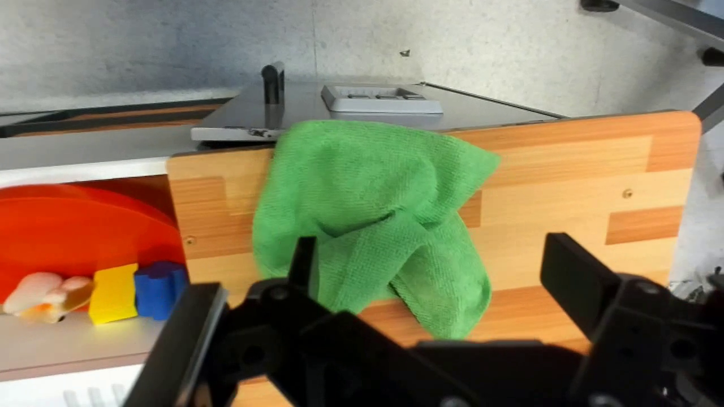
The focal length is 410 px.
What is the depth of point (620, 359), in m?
0.081
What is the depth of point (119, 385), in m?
0.345
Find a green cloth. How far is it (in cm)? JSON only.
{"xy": [370, 185], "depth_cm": 27.6}
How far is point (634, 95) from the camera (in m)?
0.925
